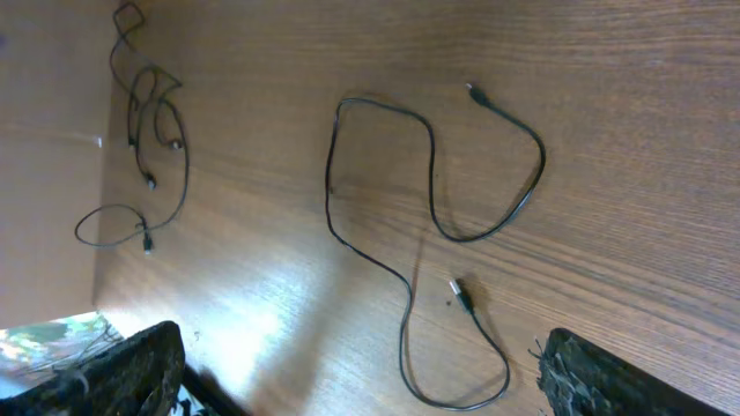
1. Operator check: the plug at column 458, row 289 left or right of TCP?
right
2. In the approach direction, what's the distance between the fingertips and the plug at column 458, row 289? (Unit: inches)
approx. 7.8 inches
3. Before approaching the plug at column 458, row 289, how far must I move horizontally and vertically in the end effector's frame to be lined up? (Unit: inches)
3.1 inches right, then 5.2 inches down
